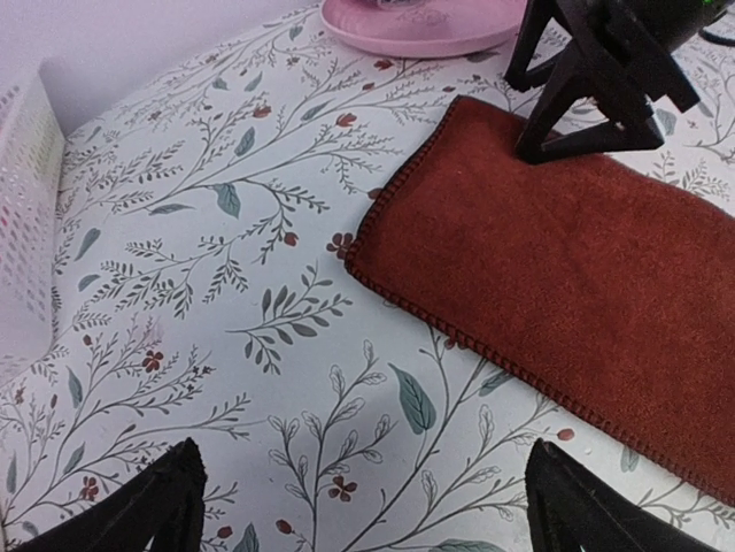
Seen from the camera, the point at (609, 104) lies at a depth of 14 cm.
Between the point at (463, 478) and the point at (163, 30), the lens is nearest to the point at (463, 478).
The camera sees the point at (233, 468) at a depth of 16 cm.
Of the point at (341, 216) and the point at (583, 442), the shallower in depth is the point at (583, 442).
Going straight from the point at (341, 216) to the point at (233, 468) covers 15 cm.
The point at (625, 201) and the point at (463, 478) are 16 cm apart.
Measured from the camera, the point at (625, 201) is 18 cm away.
